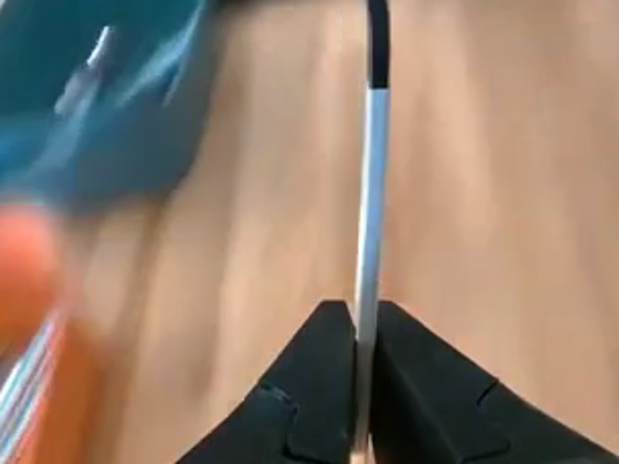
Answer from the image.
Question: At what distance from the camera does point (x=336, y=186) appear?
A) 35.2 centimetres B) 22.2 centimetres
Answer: A)

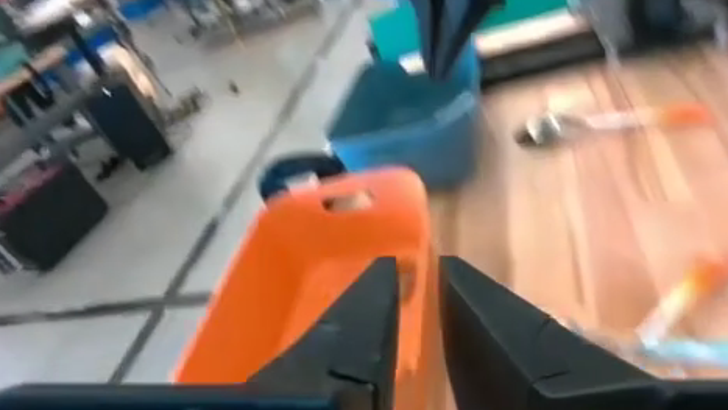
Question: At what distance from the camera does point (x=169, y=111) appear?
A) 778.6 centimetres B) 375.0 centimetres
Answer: B)

